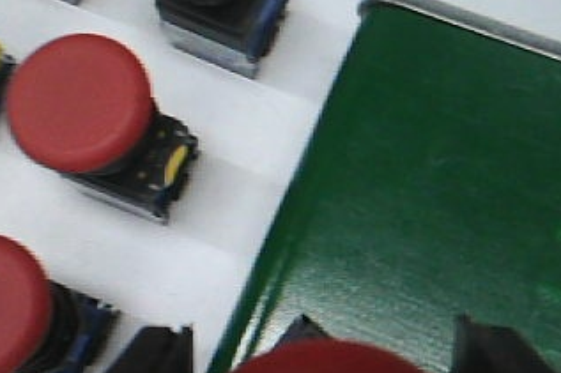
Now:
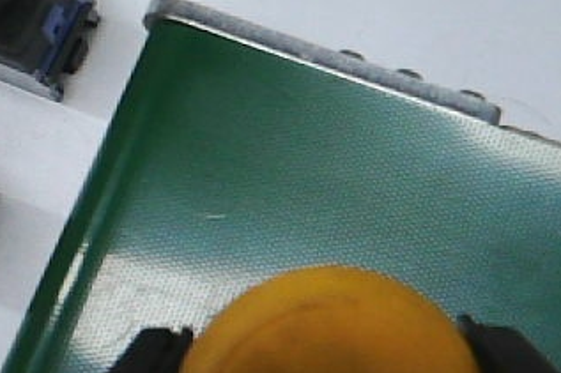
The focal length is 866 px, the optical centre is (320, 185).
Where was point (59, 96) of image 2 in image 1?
[253, 74]
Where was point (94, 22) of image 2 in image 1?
[284, 15]
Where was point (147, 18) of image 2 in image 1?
[364, 3]
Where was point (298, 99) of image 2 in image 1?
[489, 67]
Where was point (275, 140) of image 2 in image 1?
[471, 98]
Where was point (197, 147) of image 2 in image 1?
[409, 102]
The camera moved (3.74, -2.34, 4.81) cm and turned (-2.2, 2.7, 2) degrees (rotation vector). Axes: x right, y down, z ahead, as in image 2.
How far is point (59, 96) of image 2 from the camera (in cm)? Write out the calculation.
Match in image 1: (253, 74)
Lens distortion: small
Corrected for the turn = (253, 74) rotated by (2.2, -2.7, -2) degrees = (207, 43)
Parallax in x = 207 - 59 = 148 px
Pixels from centre = 207 - 320 = -113 px
Depth = (focal length · move right - pixels from centre · move ahead) / parallax = (866 · 3.74 - (-113) · 4.81) / 148 = (3238.84 - (-543.53)) / 148 = 3782.37 / 148 = 25.6 cm
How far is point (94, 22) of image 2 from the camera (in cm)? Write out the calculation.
Match in image 1: (284, 15)
Lens distortion: small
Corrected for the turn = (284, 15) rotated by (2.2, -2.7, -2) degrees = (236, -18)
Parallax in x = 236 - 94 = 142 px
Pixels from centre = 236 - 320 = -84 px
Depth = (focal length · move right - pixels from centre · move ahead) / parallax = (866 · 3.74 - (-84) · 4.81) / 142 = (3238.84 - (-404.04)) / 142 = 3642.88 / 142 = 25.7 cm
